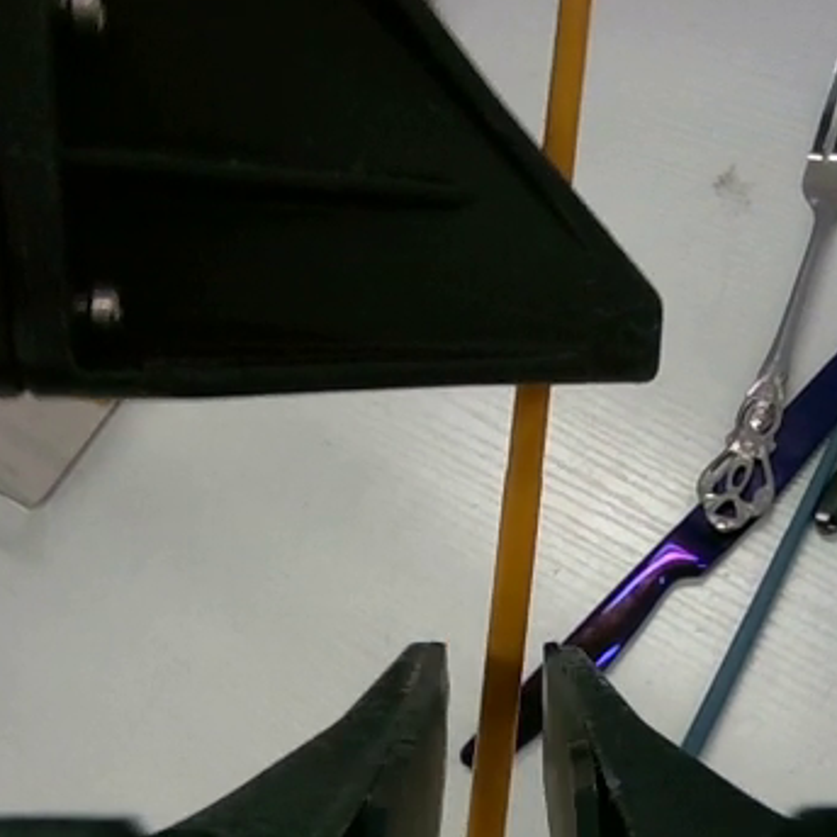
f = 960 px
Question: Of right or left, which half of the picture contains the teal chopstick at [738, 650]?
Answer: right

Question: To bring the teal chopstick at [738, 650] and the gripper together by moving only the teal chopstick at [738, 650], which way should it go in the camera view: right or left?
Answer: left

